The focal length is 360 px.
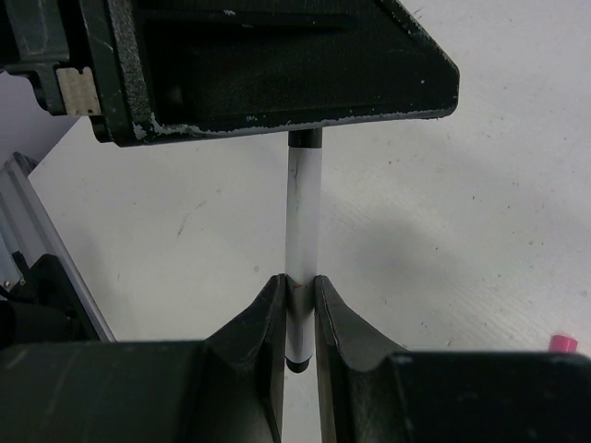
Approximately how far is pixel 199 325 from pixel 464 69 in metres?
0.315

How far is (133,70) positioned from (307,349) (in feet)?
0.375

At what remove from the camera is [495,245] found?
0.830ft

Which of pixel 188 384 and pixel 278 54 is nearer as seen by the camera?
pixel 188 384

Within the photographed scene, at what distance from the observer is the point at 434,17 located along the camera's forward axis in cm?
33.0

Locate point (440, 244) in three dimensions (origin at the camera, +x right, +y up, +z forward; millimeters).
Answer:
(101, -12, 267)

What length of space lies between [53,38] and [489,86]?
308 millimetres

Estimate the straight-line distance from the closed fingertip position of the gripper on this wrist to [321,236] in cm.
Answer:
15.4

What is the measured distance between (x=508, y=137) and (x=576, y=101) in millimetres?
52

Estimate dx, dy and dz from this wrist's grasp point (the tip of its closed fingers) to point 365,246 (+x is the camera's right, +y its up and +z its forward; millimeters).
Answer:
(50, 3, 137)

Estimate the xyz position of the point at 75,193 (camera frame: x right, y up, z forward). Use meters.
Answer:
(-0.274, 0.041, 0.433)

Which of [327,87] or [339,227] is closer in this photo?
[327,87]

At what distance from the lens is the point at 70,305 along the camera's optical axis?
35.9 cm

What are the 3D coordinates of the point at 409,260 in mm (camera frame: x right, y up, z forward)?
(79, -25, 271)

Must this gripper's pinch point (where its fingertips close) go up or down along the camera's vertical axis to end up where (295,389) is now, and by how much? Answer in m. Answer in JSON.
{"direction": "down", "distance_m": 0.104}

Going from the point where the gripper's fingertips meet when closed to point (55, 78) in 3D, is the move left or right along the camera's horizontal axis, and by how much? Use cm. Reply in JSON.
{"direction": "left", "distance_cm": 4.6}

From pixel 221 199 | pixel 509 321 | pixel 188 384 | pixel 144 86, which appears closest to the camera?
pixel 188 384

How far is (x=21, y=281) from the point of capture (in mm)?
393

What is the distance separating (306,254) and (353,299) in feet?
0.501

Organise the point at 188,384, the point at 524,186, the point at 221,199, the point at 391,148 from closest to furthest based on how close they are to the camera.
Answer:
the point at 188,384 < the point at 524,186 < the point at 391,148 < the point at 221,199

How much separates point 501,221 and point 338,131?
0.154 m

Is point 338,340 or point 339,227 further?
point 339,227

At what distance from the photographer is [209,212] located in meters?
0.352

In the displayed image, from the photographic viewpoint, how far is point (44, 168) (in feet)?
1.545

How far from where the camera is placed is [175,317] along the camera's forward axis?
1.077ft

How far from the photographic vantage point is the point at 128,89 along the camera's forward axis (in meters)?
0.069

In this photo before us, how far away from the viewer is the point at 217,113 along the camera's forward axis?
8.6cm
